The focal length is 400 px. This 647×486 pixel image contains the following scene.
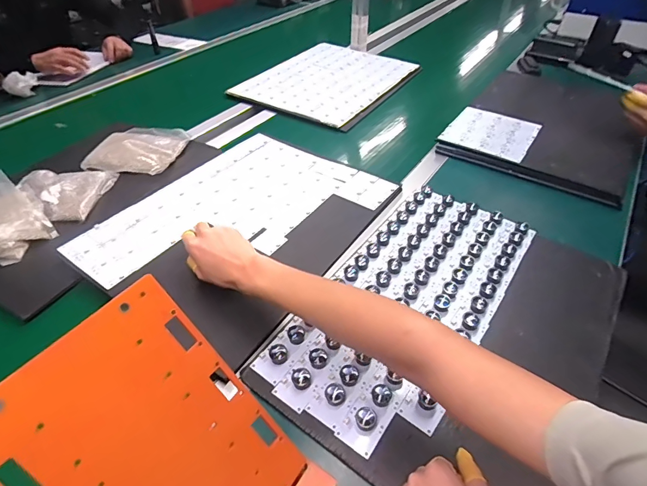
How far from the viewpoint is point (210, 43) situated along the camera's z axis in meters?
1.346

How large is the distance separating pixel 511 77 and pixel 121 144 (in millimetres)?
984

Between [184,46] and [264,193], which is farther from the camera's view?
[184,46]

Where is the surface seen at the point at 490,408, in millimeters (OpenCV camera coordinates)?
(137, 136, 327)

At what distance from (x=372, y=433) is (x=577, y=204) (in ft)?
2.016

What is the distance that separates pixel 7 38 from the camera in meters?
1.311

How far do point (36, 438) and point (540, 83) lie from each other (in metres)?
1.236

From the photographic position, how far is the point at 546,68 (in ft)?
3.631

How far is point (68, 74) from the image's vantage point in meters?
1.158

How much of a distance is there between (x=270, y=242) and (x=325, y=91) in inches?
23.27

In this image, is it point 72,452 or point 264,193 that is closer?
point 72,452

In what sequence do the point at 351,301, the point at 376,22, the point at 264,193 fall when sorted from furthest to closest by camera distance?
the point at 376,22 > the point at 264,193 > the point at 351,301

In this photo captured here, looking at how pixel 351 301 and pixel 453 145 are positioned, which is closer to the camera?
pixel 351 301

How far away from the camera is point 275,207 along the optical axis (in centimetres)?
71.0

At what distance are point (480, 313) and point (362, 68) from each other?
88.5 centimetres

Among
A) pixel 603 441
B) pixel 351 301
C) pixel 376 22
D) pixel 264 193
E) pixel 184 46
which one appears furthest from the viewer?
pixel 376 22

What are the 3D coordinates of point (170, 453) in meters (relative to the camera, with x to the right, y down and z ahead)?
(-0.122, 0.168, 0.318)

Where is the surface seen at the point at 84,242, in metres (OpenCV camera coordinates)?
(-0.376, 0.000, 0.629)

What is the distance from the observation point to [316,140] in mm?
932

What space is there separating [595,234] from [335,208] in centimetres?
51.1

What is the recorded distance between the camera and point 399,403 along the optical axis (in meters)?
0.465

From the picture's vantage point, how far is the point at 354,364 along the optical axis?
0.496m

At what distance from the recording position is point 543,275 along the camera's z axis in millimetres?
609
